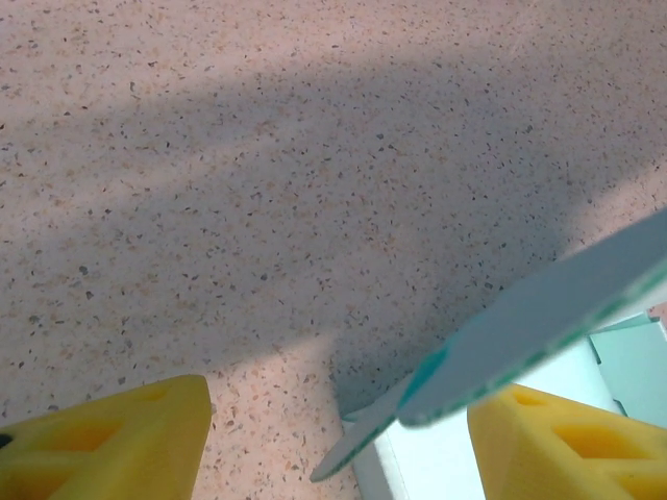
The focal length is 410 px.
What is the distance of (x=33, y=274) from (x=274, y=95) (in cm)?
15.1

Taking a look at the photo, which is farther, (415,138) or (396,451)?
(415,138)

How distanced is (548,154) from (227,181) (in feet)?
0.680

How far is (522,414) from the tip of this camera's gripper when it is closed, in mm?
39

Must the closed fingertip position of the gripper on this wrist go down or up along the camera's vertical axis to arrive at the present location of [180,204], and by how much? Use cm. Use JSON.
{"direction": "up", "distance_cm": 5.6}

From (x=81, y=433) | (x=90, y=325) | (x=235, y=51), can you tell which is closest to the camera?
(x=81, y=433)

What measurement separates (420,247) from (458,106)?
106 millimetres

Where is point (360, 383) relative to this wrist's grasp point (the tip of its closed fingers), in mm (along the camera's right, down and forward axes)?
(11, 29, 97)

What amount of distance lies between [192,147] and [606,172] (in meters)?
0.266

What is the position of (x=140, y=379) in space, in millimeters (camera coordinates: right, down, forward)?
(-82, 55, 170)

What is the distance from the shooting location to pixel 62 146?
0.196 meters

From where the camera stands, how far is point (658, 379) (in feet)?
0.628

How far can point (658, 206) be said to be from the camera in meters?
0.273

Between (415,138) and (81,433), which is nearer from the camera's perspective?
(81,433)

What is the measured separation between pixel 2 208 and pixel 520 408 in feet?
0.713

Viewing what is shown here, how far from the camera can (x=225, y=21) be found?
24.5 centimetres

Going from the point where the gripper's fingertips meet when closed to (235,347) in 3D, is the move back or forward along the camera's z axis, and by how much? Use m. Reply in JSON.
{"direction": "forward", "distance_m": 0.090}

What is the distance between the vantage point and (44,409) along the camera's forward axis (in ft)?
0.521

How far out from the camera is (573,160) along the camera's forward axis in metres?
0.270

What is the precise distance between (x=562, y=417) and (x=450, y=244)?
0.161 m

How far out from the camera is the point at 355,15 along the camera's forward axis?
0.271m

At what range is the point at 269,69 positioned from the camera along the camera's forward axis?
24.0 centimetres

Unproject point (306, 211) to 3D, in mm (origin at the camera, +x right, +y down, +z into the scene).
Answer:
(-14, -20, 214)

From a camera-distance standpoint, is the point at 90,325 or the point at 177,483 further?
the point at 90,325

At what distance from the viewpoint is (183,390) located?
81 mm

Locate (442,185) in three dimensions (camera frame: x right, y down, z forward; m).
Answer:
(0.064, -0.037, 0.238)

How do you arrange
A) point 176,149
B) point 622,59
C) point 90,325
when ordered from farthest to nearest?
point 622,59
point 176,149
point 90,325
